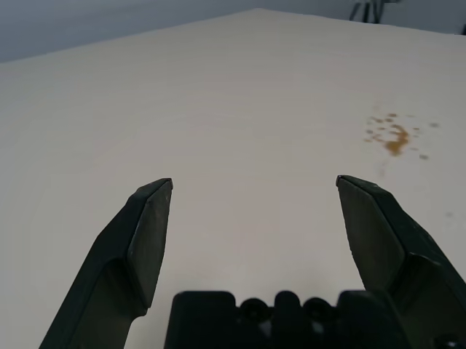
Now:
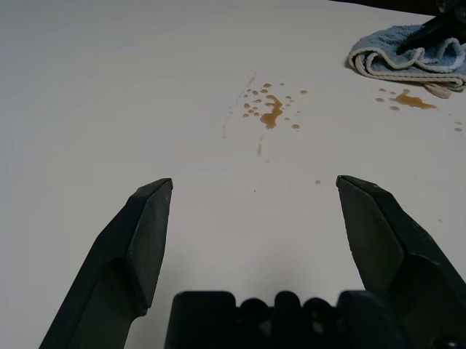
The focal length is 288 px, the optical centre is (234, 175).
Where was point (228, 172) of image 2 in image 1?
hidden
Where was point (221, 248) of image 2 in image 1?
[338, 259]
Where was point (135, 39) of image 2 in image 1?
[261, 66]
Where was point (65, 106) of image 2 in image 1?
[201, 114]
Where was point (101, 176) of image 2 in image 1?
[228, 174]
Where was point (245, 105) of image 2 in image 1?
[368, 131]
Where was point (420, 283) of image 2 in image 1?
on the gripper
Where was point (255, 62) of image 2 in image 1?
[379, 93]
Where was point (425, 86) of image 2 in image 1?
out of view
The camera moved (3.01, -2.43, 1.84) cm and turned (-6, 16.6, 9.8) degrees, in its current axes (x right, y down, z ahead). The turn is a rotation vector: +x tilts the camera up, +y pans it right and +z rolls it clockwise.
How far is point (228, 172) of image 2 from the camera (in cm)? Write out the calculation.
Same point in image 1: hidden, so can't triangulate
Estimated depth ~ 27.3 cm
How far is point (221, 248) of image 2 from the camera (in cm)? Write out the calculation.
Same point in image 1: (338, 259)
Lens distortion: small
With the camera's turn undone = (338, 259) rotated by (6, -16.6, -9.8) degrees = (259, 213)
Parallax in x = 259 - 221 = 38 px
Pixels from centre = 259 - 234 = 25 px
Depth = (focal length * move right - pixels from centre * move ahead) / parallax = (288 * 3.01 - 25 * 1.84) / 38 = (866.88 - 46) / 38 = 820.88 / 38 = 21.6 cm
